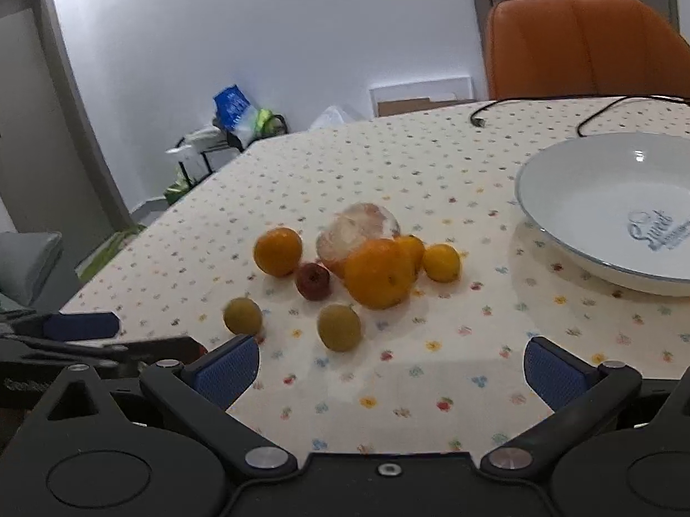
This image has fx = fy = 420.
Q: If the photo were rotated a quarter turn counterclockwise, would the white plate at pixel [657, 214] end up nearer the top or bottom?
A: Top
Q: Between saying the white plate at pixel [657, 214] is on the photo's right and saying it is on the photo's left, which is accurate, the second or the first?
A: The first
